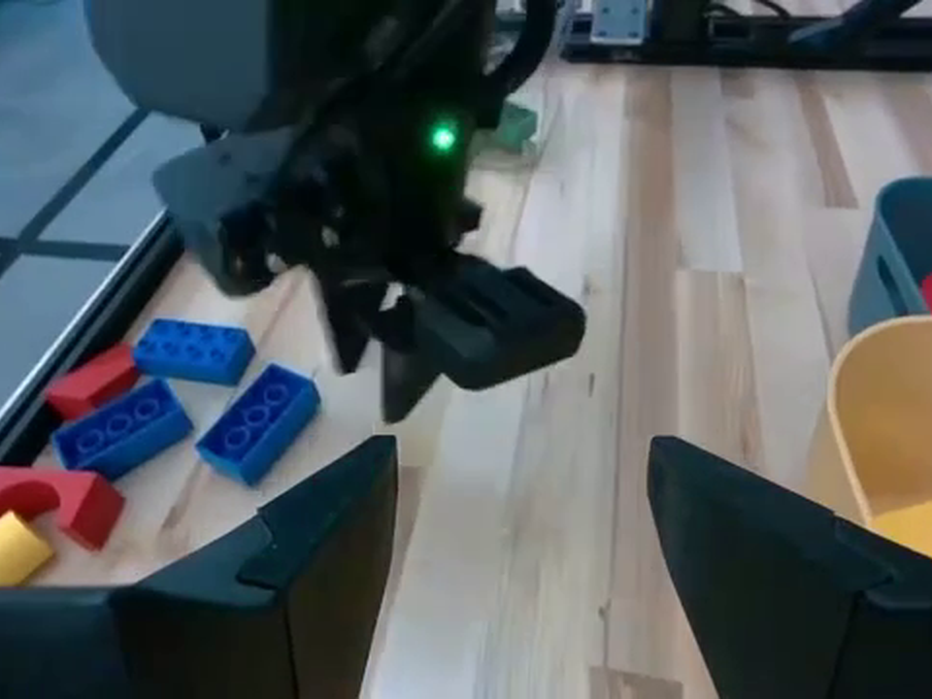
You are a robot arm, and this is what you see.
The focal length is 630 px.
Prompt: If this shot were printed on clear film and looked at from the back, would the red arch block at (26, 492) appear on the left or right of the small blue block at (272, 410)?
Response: right

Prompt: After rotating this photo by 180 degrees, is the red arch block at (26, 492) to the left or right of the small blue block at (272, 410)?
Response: right

